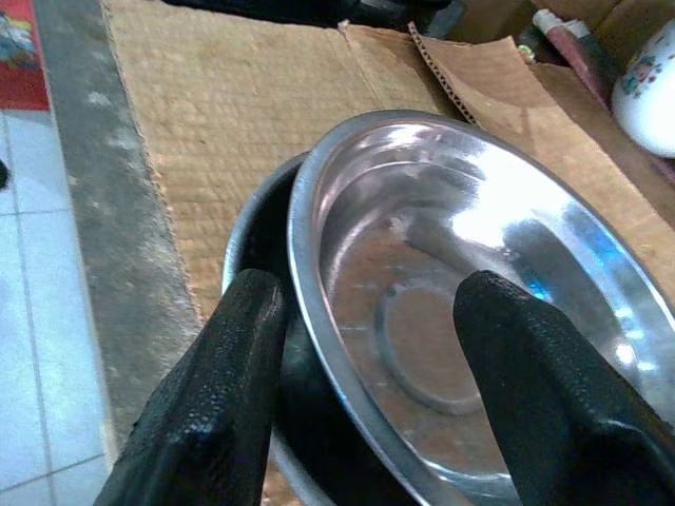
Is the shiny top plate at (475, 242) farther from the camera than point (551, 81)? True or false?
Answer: False
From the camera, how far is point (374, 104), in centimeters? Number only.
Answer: 24.8
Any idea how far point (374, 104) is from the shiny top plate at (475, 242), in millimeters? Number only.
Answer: 106
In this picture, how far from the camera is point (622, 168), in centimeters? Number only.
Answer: 35.2
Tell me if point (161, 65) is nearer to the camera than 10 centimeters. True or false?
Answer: False
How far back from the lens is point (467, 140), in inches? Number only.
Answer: 6.9
